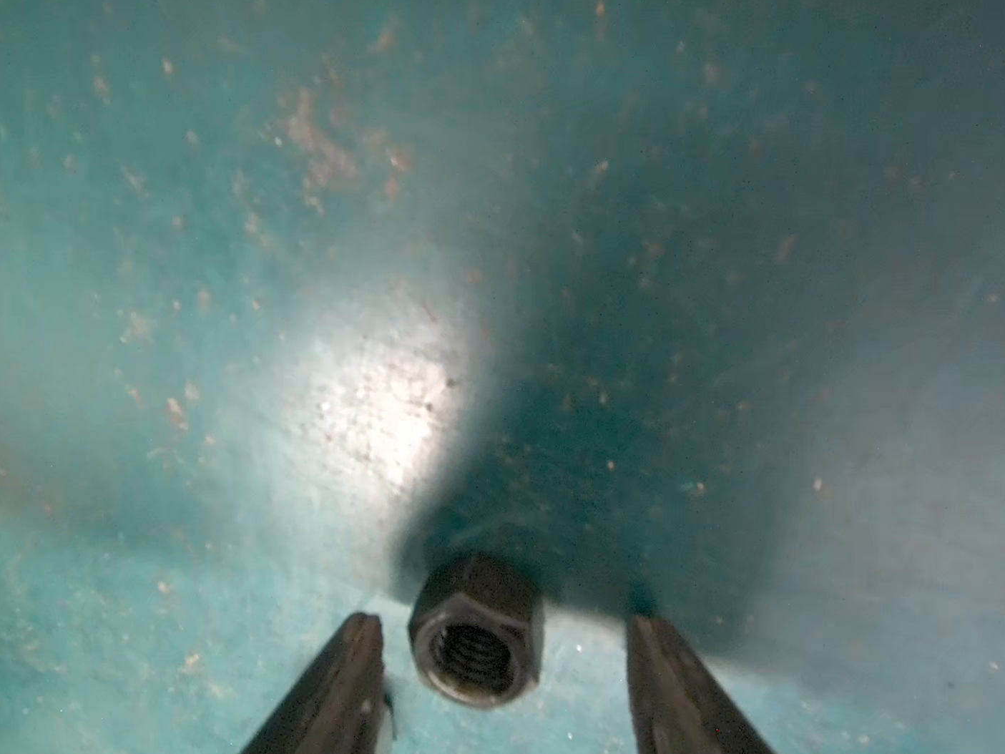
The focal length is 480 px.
Determine whether the larger black nut is narrower than 4.3 cm. Format: JSON
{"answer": true}
Estimate the camera's range to the larger black nut. Give it in centimeters. Format: JSON
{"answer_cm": 8.8}
